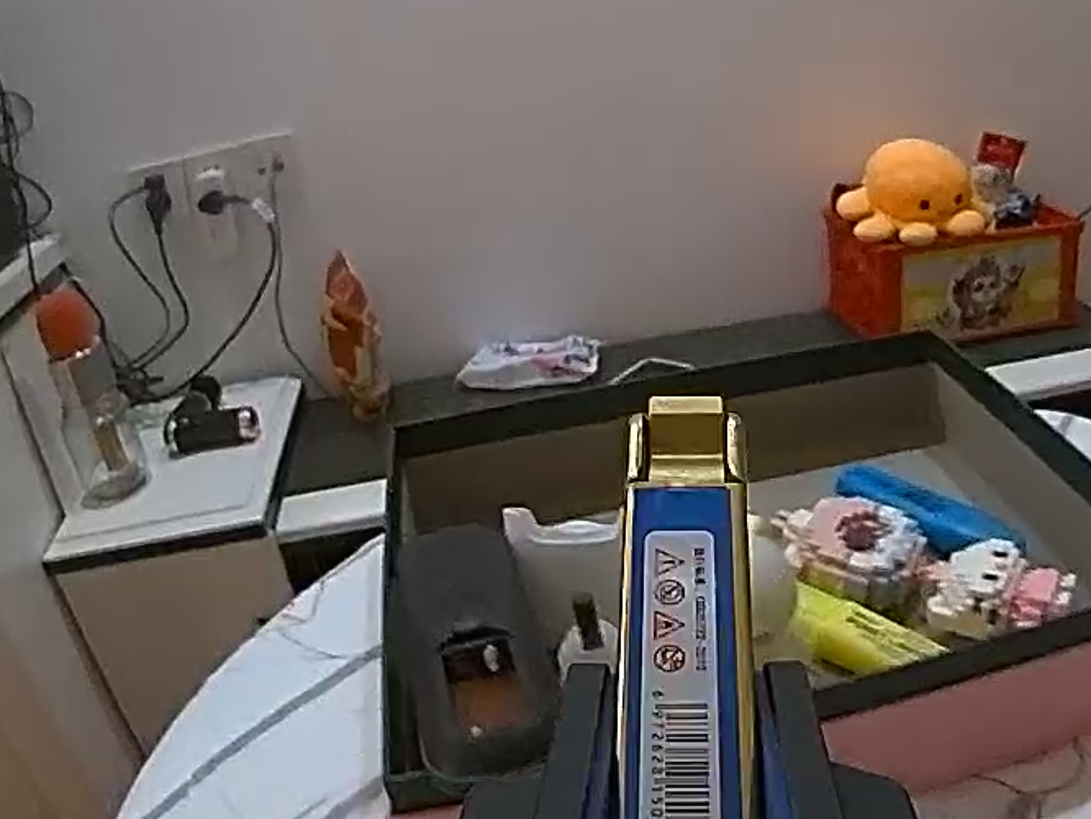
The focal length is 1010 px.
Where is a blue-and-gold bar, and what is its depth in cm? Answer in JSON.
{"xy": [687, 701], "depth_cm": 10.8}
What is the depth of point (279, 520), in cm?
112.3
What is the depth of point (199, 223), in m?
1.264
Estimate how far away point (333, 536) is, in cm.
111.6
